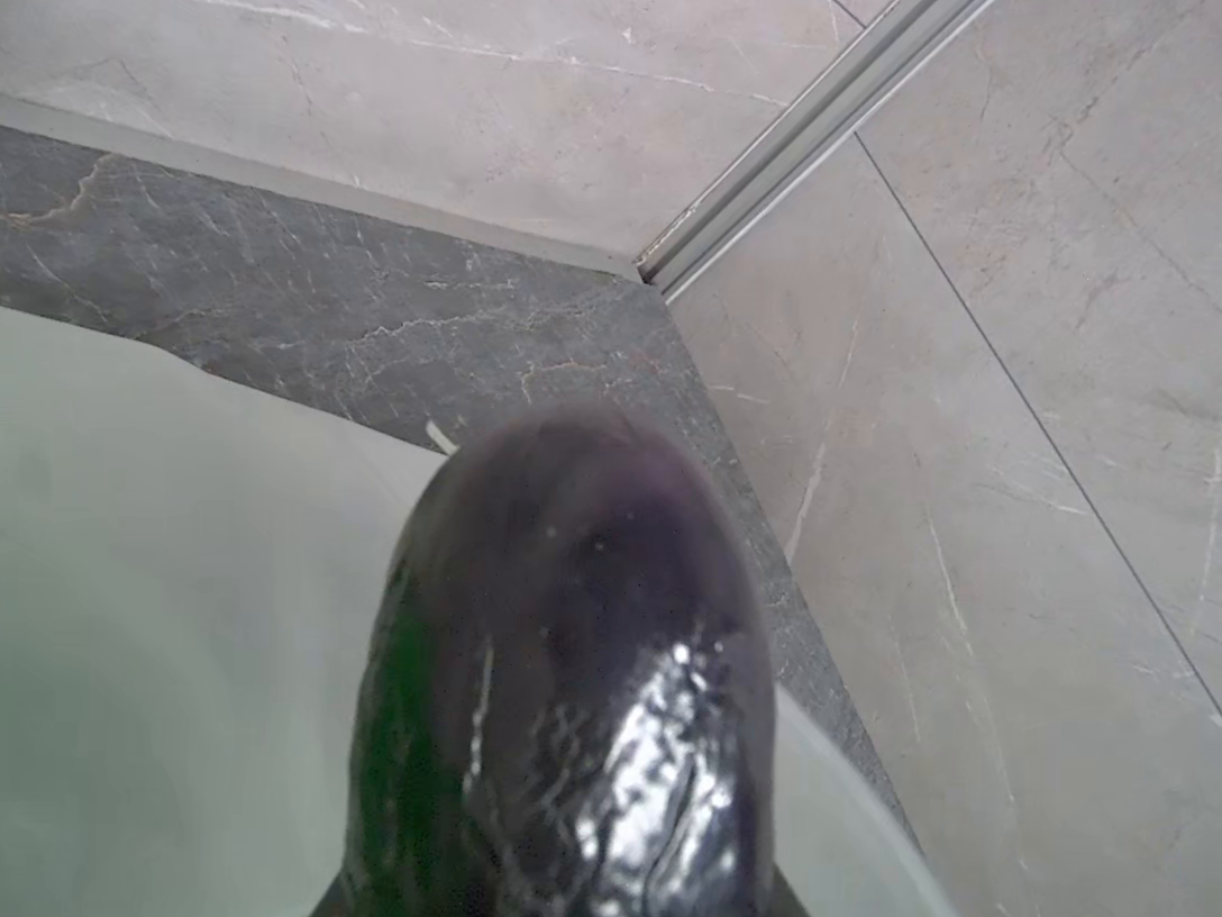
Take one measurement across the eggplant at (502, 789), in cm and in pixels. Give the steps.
Real size ≈ 4.1 cm
Opposite edges: (350, 787), (773, 793)
Size in the image = √((773 − 350)² + (793 − 787)²) = 423 px
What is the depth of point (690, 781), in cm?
6.8
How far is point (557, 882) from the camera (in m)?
0.065
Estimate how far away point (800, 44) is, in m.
0.525
